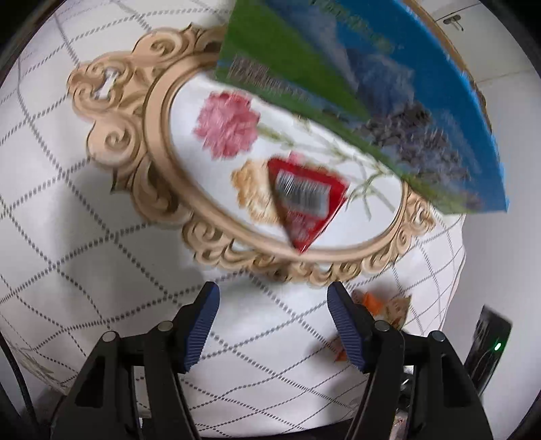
depth of the surface at (246, 215) - 14.3 cm
the surface at (335, 222) vs the surface at (220, 147) farther - The surface at (335, 222)
the surface at (180, 214) depth estimate - 12.8 cm
farther from camera (the surface at (126, 221) vs the surface at (247, 296)) - The surface at (247, 296)
